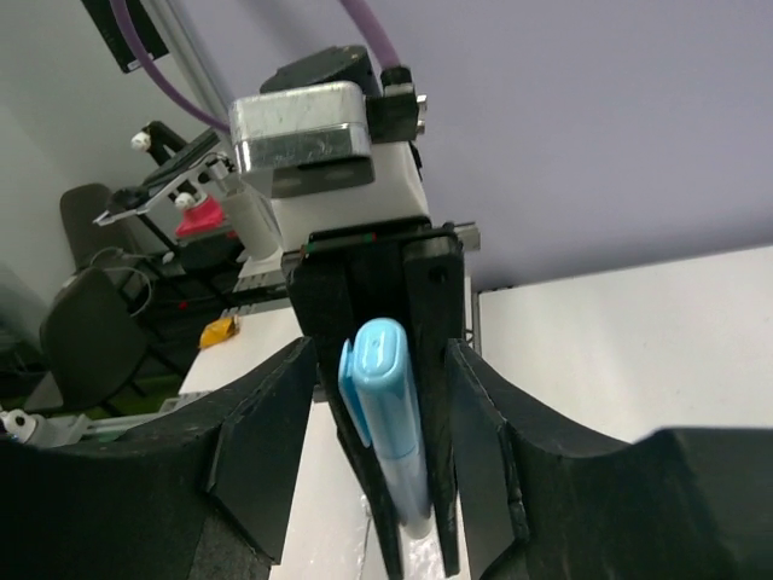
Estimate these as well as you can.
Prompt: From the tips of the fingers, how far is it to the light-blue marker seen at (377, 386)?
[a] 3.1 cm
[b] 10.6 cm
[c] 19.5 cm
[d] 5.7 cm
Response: [a]

